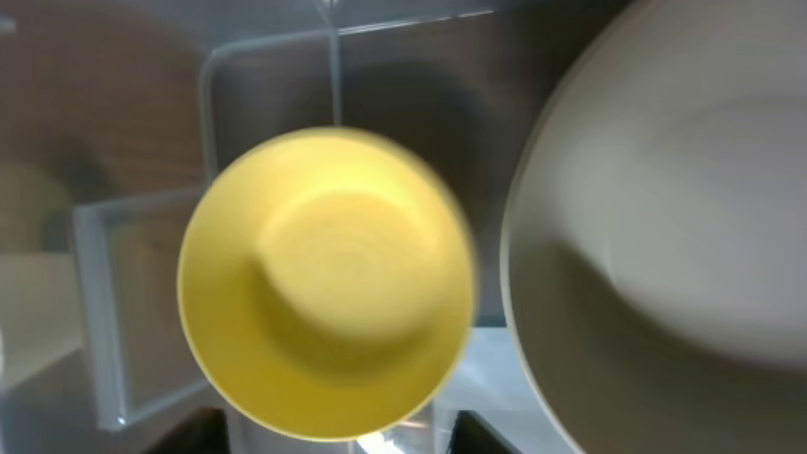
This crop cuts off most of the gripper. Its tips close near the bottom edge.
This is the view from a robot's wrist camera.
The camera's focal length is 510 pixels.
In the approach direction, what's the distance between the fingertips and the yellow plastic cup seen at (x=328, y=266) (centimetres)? 11.9 cm.
